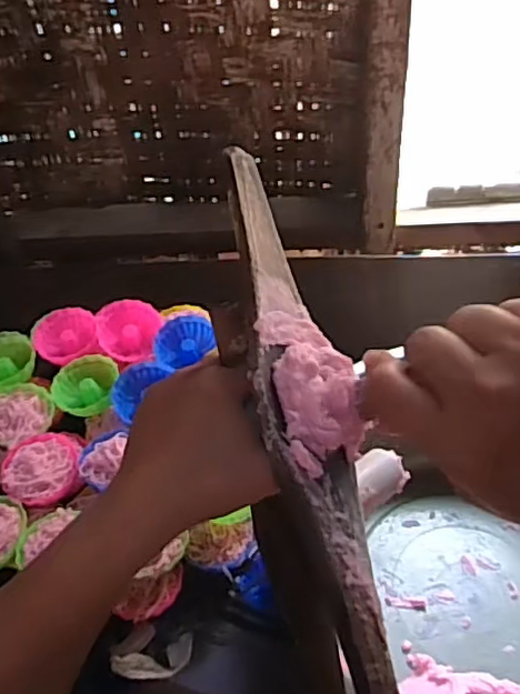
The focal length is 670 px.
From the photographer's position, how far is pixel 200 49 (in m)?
0.830

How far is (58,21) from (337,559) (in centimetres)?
76.3

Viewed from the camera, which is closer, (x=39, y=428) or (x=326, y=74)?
(x=39, y=428)

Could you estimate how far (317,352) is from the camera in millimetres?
318

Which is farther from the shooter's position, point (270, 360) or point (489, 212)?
point (489, 212)

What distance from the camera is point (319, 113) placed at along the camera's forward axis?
34.36 inches

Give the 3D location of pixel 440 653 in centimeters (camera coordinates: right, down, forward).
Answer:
(17.8, 30.2, 65.4)

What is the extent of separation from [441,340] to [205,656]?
52.6 cm

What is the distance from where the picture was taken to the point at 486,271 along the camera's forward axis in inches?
34.84

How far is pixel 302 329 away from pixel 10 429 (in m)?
0.325

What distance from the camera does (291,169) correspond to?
928mm

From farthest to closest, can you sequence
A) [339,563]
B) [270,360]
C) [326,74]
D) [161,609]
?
[326,74] > [161,609] > [270,360] > [339,563]

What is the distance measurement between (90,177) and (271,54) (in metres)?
0.311

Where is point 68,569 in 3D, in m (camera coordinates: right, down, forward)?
(-0.089, 0.103, 0.308)

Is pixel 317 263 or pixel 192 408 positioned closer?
pixel 192 408

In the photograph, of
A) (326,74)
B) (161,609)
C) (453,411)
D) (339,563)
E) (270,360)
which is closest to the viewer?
(453,411)

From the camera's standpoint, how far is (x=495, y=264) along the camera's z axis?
879mm

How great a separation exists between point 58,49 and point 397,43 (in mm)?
416

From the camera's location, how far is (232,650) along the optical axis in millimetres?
662

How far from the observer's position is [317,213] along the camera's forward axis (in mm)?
984

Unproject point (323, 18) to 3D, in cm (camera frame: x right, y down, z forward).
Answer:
(7.5, -38.4, 78.6)

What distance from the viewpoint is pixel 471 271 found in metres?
0.887

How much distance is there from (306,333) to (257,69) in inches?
23.79
